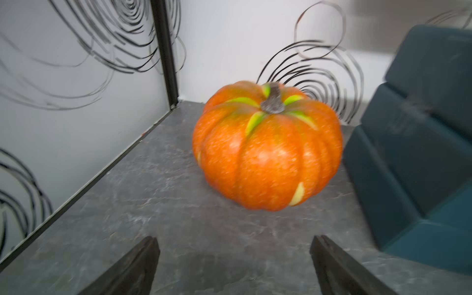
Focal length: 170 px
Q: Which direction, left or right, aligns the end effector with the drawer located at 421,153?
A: Right, as far as I can tell.
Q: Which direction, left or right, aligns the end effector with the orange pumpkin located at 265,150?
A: Right, as far as I can tell.
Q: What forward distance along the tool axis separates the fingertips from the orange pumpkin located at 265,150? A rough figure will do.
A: About 10 cm along the axis.
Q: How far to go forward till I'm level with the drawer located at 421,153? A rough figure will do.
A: It's 10 cm.
